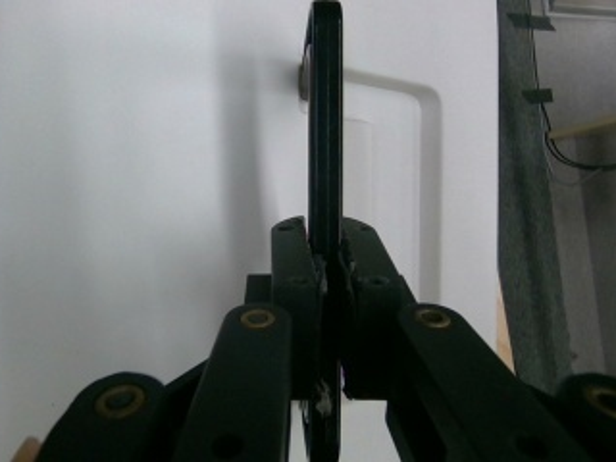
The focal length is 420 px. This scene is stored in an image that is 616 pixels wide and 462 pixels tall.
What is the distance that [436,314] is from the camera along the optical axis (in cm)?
7.4

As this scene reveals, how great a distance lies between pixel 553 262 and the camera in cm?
139.0

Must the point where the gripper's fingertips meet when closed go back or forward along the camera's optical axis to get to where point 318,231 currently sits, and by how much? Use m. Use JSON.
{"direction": "back", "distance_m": 0.018}

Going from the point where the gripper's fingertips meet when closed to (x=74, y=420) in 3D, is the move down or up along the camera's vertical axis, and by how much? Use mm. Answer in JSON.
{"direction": "down", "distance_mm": 18}

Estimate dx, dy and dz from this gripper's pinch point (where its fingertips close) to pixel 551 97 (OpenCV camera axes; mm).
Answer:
(797, -448, 1301)

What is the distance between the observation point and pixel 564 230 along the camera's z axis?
1.420 meters

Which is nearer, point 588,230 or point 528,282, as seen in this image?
point 528,282

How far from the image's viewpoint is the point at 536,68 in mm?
1388

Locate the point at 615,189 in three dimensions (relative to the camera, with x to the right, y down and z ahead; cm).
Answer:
(109.6, -14.8, 154.7)

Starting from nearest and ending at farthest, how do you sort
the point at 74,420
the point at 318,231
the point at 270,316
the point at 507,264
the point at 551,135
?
the point at 74,420
the point at 270,316
the point at 318,231
the point at 507,264
the point at 551,135

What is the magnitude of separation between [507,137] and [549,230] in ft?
1.110

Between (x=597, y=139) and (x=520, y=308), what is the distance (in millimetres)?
689

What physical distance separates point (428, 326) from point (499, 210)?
1.329m

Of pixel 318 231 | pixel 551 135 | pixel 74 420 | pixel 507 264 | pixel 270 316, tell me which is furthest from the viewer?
pixel 551 135

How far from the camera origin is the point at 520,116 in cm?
134.7

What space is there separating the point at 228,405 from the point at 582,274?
168.6cm

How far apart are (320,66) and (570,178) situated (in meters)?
1.614

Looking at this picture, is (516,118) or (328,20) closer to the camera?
(328,20)

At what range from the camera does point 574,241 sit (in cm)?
144.1

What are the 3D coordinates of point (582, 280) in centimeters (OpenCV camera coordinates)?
(92.1, 16.5, 145.1)

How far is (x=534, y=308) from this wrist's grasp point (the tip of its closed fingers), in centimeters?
144.1

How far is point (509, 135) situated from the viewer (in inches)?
51.99

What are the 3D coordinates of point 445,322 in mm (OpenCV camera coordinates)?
(23, 15, 72)

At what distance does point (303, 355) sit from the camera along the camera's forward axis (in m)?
0.078

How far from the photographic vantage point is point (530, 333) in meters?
1.335

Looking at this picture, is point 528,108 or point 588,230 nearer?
point 528,108

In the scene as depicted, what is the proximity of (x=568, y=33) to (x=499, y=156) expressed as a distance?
568 millimetres
